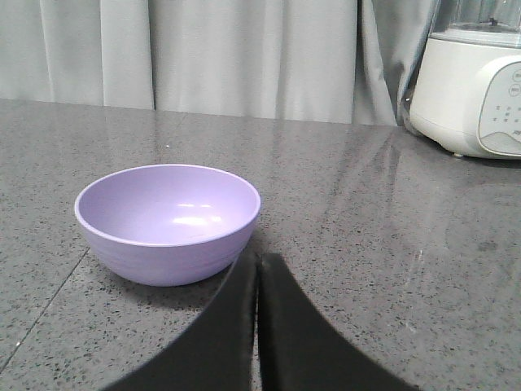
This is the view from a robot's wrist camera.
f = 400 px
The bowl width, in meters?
0.111 metres

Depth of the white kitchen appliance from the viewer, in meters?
0.572 metres

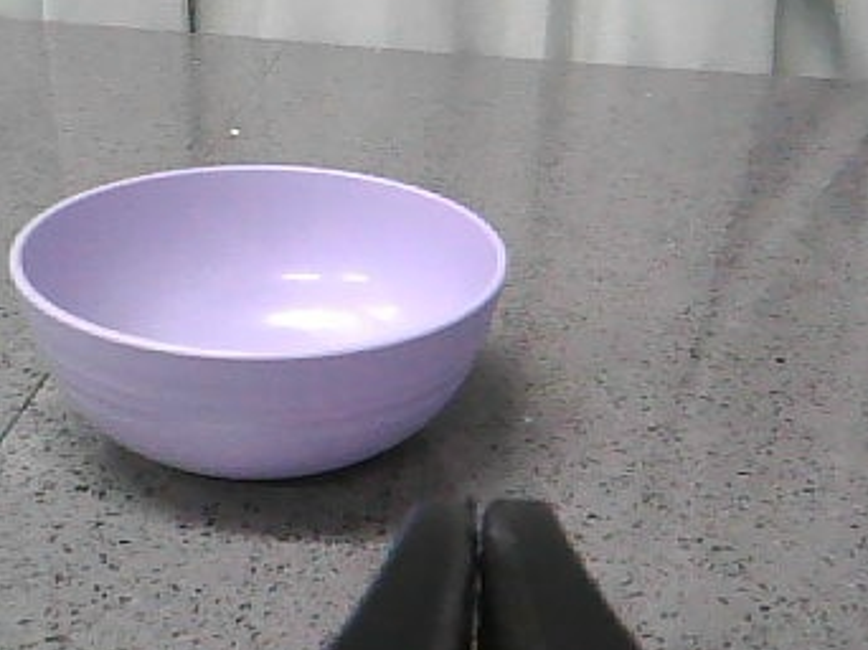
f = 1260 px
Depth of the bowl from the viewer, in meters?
0.390 metres

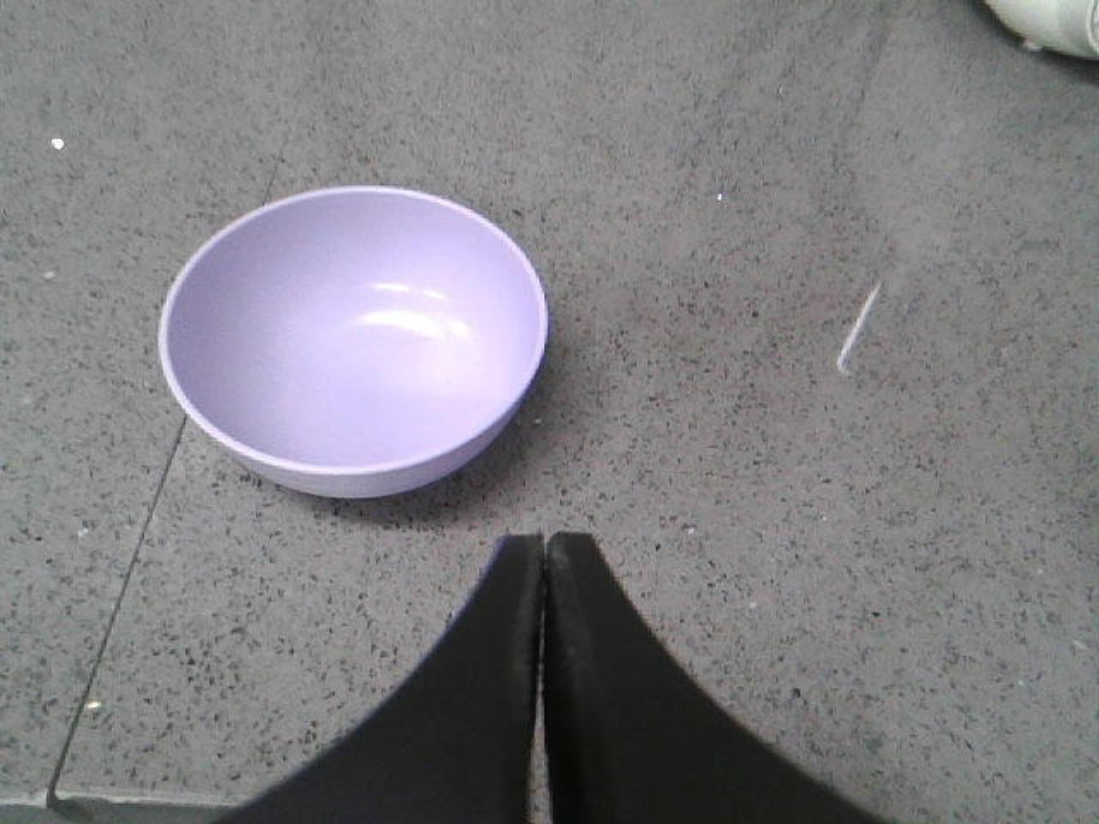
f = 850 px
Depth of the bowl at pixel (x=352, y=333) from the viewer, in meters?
0.349 metres

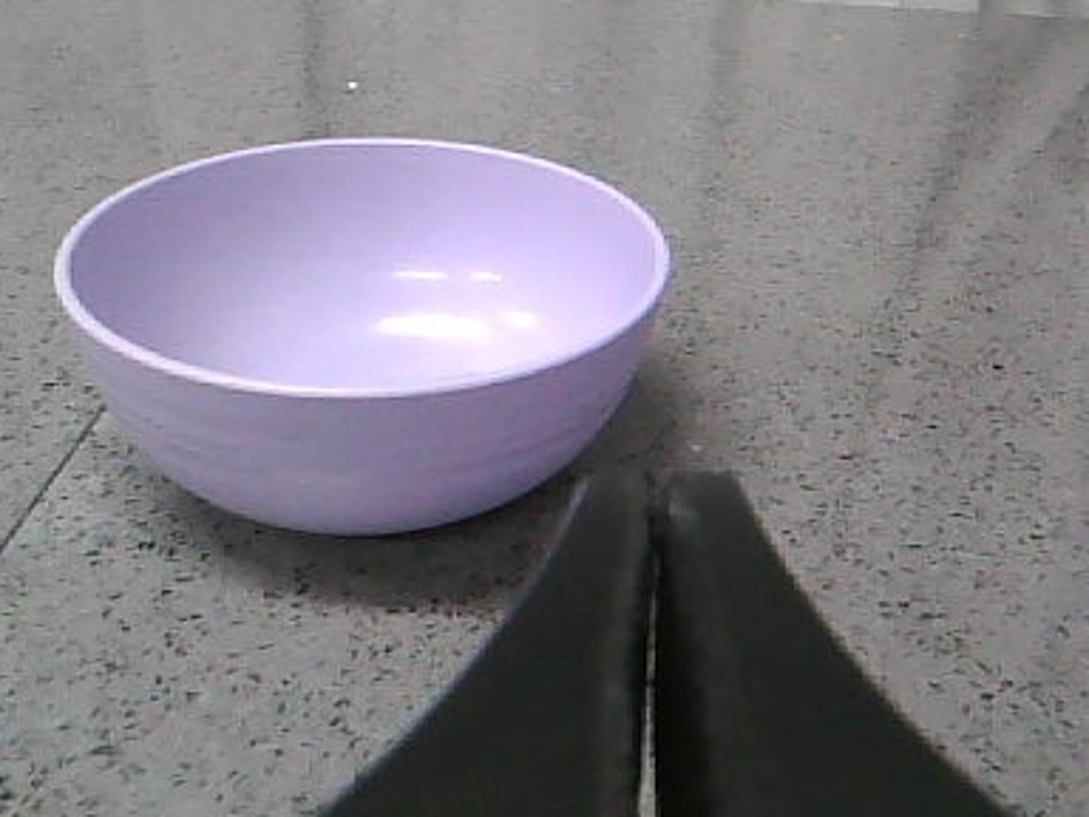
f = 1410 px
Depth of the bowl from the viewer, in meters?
0.358 metres

